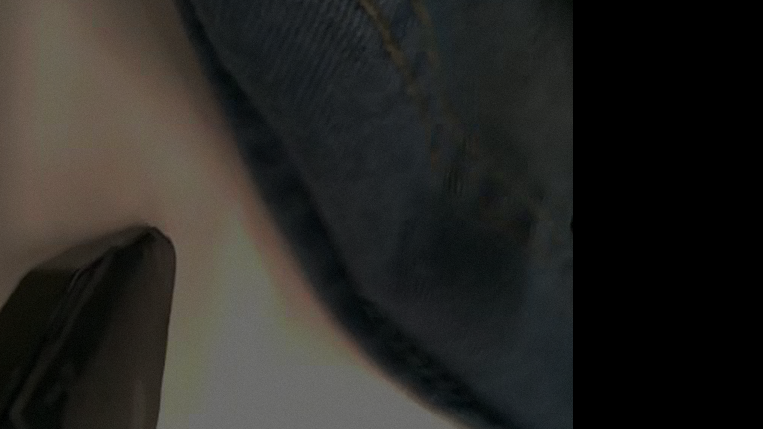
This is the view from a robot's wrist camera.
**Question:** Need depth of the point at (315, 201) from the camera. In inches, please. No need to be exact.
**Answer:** 4

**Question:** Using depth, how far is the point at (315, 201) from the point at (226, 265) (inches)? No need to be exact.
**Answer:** 1

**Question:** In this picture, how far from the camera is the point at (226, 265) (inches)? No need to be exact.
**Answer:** 4

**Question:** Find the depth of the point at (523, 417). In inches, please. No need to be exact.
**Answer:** 5

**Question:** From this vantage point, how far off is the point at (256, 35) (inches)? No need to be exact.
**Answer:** 3

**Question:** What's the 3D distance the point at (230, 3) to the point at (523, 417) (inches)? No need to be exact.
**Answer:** 4

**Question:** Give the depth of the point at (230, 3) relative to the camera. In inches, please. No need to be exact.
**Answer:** 3

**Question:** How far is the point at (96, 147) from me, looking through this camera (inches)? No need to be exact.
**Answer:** 4

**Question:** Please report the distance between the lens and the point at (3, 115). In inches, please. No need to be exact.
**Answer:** 3

